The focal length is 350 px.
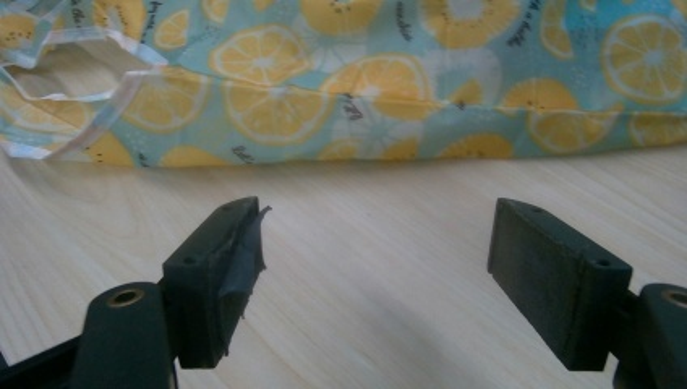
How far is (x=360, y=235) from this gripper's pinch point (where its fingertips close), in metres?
0.055

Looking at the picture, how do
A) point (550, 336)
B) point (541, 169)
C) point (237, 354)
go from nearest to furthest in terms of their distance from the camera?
1. point (550, 336)
2. point (237, 354)
3. point (541, 169)

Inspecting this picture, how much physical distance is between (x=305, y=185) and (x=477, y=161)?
0.092 m

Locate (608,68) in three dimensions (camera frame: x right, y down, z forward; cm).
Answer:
(12.7, -6.0, 16.7)

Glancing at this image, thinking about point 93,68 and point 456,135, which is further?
point 93,68

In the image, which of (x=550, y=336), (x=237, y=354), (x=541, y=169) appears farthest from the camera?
(x=541, y=169)

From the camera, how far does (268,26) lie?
0.576ft

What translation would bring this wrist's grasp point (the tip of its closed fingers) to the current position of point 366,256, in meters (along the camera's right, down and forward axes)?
(0.002, 0.022, 0.047)

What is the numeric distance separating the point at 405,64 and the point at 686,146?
0.162 m

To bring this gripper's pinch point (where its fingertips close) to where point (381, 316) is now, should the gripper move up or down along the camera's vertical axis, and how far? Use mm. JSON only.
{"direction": "down", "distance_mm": 44}

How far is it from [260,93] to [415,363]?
13.0cm

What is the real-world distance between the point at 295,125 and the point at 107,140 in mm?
90

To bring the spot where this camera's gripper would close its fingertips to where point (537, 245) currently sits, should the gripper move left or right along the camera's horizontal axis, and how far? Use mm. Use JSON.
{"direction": "right", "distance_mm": 35}

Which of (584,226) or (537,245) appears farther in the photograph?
(584,226)

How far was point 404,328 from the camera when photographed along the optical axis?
143 millimetres

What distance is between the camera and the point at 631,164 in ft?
0.609

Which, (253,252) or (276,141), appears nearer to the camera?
(253,252)

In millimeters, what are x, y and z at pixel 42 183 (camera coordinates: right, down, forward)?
(-158, -5, 184)

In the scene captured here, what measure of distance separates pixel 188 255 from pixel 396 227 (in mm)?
114

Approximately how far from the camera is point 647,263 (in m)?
0.156

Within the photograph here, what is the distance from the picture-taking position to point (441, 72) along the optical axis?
0.544 feet

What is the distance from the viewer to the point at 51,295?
0.498 ft

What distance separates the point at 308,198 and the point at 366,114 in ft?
0.165

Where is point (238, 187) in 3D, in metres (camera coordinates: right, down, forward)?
(-0.053, -0.004, 0.181)

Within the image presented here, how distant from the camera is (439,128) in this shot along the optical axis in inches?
6.58

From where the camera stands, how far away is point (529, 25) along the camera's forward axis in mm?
162

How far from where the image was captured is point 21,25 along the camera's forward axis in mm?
224
